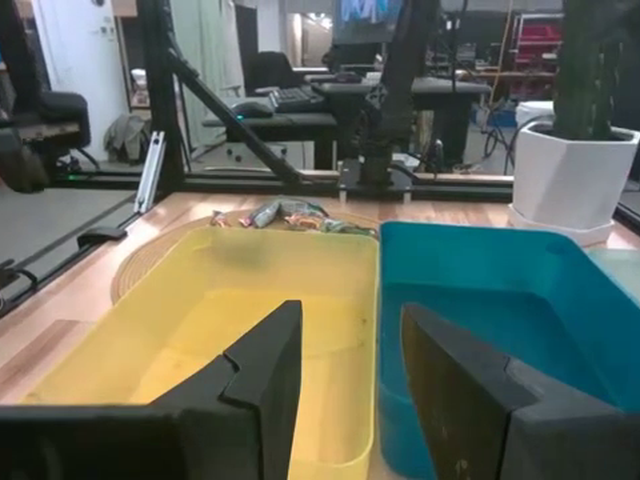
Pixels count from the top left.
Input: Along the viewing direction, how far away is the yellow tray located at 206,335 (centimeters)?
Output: 39.2 cm
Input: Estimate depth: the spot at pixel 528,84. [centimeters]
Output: 390.9 cm
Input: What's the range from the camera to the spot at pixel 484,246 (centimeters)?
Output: 44.8 cm
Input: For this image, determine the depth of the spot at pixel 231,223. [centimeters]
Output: 63.9 cm
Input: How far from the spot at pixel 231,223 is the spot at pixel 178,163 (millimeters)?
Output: 205 mm
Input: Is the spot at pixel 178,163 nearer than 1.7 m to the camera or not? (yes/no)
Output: yes
